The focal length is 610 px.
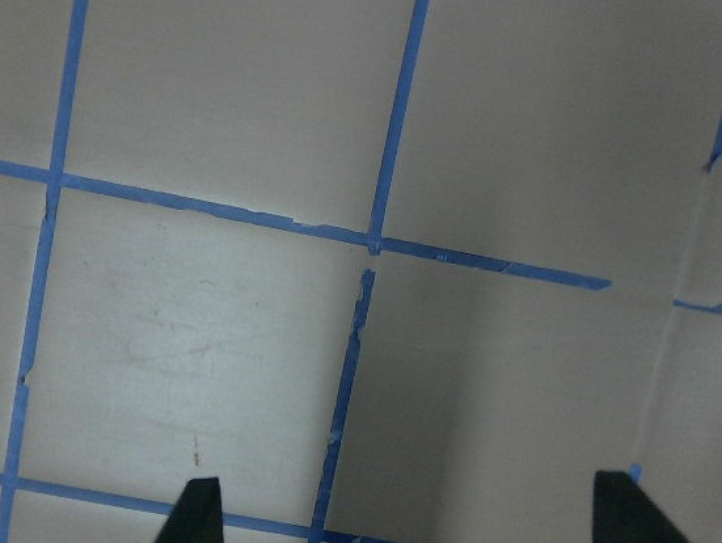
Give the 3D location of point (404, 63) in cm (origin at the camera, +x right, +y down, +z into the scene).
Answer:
(3.2, -15.4, 44.8)

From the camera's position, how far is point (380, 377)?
0.475m

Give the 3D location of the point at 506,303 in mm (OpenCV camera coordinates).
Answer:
(113, 25, 472)

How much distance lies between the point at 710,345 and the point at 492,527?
0.747 feet

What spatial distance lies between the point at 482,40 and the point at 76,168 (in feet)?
1.037

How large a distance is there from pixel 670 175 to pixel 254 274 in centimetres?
32.8

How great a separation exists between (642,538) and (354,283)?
13.89 inches

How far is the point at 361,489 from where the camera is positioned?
0.485 metres

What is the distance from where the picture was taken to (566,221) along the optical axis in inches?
18.37

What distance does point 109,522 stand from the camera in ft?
1.575

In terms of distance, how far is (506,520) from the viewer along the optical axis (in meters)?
0.493

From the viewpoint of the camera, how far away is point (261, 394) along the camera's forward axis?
473mm

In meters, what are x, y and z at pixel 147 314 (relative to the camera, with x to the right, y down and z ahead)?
(-0.163, 0.033, 0.462)

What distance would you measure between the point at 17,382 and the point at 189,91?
25.9 centimetres

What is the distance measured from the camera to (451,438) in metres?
0.483

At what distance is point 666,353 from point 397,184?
9.94 inches

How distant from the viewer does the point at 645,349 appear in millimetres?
481

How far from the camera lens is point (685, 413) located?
0.489 m
